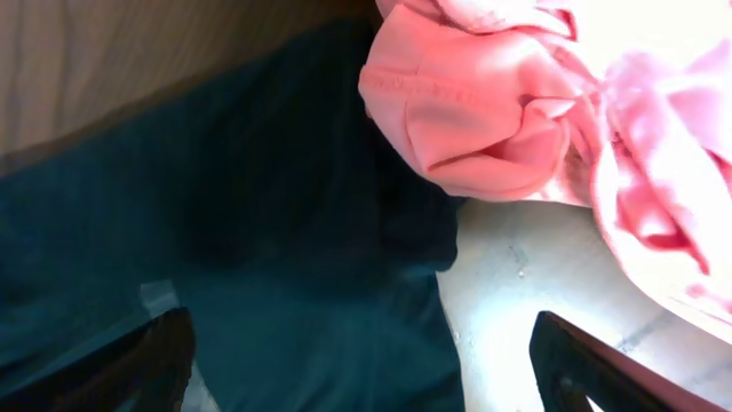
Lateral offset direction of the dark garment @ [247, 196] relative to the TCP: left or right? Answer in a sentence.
To reach the dark garment @ [247, 196], the hand has to go left.

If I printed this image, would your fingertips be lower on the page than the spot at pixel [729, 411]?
No.

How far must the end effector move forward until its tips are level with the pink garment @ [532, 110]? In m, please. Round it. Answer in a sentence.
Counting only the direction the gripper points, the pink garment @ [532, 110] is ahead of the jaw tips by 0.02 metres.

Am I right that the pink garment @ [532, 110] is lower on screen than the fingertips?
No.

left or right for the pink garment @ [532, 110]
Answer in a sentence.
In this image, the pink garment @ [532, 110] sits on the gripper's right.

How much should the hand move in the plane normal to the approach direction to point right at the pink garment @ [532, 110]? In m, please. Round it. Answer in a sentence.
The sideways and vertical offset from the gripper's axis to the pink garment @ [532, 110] is 0.04 metres to the right and 0.05 metres up.

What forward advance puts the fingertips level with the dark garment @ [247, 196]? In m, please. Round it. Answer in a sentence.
The gripper's remaining advance to be level with the dark garment @ [247, 196] is 0.06 metres.

